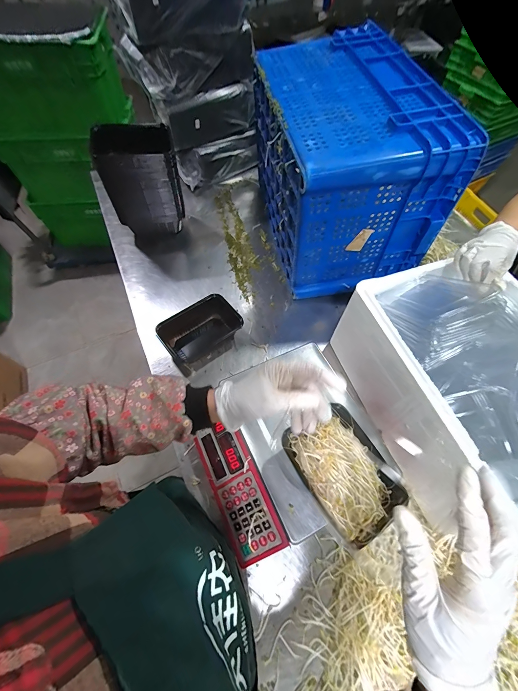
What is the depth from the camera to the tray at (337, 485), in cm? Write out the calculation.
Edge pixels: (286, 430), (370, 542)
Actual size parallel to the image plane: about 21.0 cm
Apparent size = sqrt((370 - 286)^2 + (542 - 430)^2) = 140 px
Focal length: about 290 px
Distance = focal length * actual size / apparent size = 290 * 21.0 / 140 = 43.5 cm
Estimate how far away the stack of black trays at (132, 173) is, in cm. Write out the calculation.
Edge pixels: (137, 124), (137, 238)
Actual size parallel to the image plane: about 30.9 cm
Apparent size = 238 - 124 = 114 px
Distance = focal length * actual size / apparent size = 290 * 30.9 / 114 = 78.6 cm
